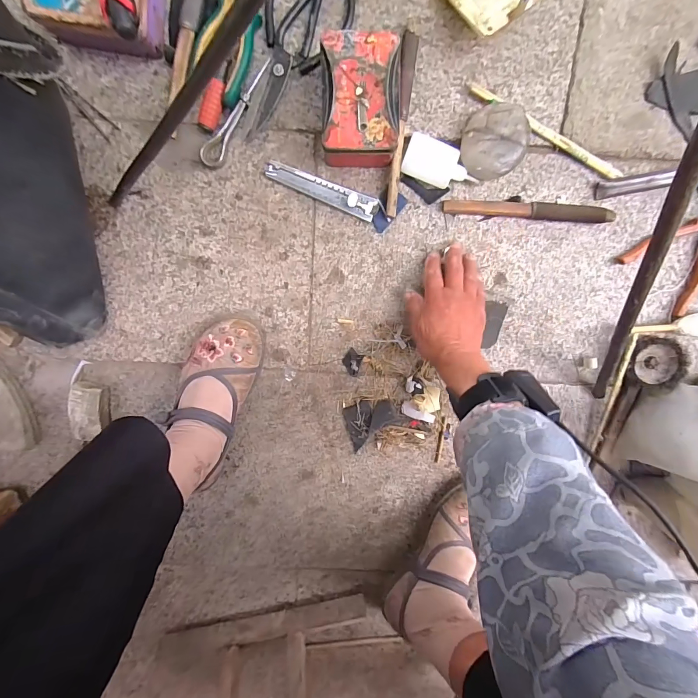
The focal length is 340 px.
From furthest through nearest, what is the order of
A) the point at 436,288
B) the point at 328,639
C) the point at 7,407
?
the point at 328,639 > the point at 7,407 > the point at 436,288

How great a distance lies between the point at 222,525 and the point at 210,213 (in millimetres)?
440

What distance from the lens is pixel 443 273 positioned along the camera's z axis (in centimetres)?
43.1

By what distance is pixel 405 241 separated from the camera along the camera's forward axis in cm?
44.9

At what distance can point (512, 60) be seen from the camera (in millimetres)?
408

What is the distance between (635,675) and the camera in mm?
157

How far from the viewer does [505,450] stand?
10.55 inches

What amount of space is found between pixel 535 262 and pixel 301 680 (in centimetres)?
64.0

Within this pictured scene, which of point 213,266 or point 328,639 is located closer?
point 213,266

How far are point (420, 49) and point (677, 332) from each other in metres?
0.48

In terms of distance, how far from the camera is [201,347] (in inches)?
17.05

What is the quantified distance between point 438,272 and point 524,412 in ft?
0.66

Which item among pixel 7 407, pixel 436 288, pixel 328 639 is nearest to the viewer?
pixel 436 288

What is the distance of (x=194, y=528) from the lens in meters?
0.51

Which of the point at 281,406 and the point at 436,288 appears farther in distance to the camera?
the point at 281,406

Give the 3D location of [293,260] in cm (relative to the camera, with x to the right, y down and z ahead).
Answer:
(-7.3, -11.6, 45.1)

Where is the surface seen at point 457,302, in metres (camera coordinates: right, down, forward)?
(0.127, -0.054, 0.403)

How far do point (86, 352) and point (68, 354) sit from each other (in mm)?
24

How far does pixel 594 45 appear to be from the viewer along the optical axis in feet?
1.32

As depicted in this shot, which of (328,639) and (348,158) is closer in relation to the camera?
(348,158)

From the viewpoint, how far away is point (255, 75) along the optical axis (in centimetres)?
40.7

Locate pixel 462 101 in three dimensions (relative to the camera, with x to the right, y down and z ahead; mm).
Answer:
(137, -300, 416)

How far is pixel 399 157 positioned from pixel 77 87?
39.4 cm
